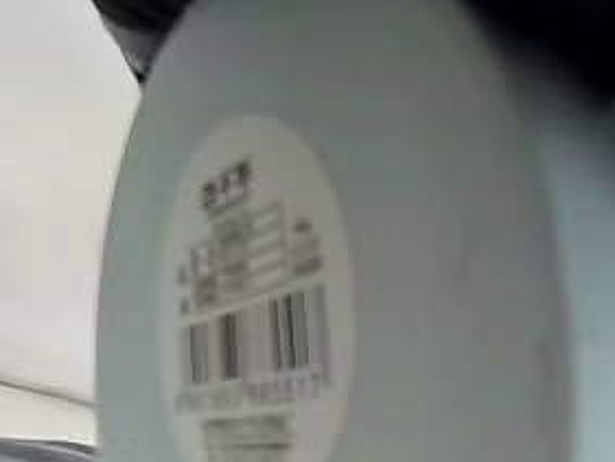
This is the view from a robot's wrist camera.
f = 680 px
The spot at pixel (x=486, y=130) lies at roughly 2 inches from the camera.
The spot at pixel (x=184, y=143) has a depth from the camera of 3 inches.
The camera sees the spot at pixel (x=252, y=314) at a depth of 3 inches.
Seen from the camera, the spot at pixel (x=349, y=139) lies at a depth of 3 inches.
The z-distance from the camera to the spot at pixel (x=338, y=276) is 3 inches.
The range from the camera to the spot at pixel (x=307, y=185) is 3 inches.
